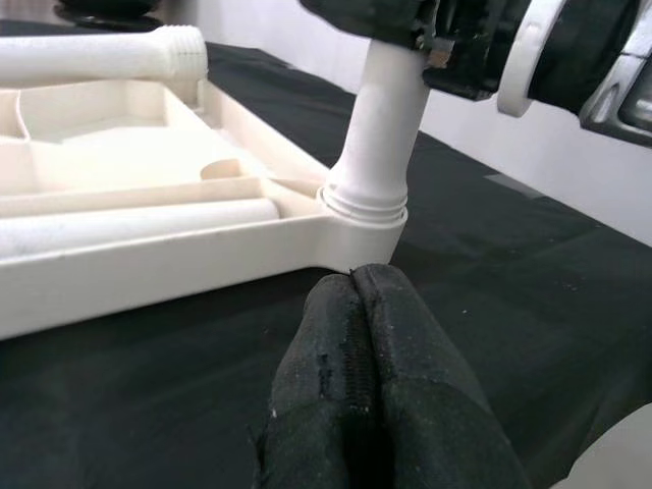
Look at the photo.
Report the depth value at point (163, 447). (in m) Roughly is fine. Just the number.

0.17

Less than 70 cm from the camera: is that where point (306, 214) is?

yes

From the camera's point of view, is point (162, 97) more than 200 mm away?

yes

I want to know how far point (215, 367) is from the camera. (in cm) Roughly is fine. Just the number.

21

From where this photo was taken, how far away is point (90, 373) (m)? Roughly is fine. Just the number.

0.19

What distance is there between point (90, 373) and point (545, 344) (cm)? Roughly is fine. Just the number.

26

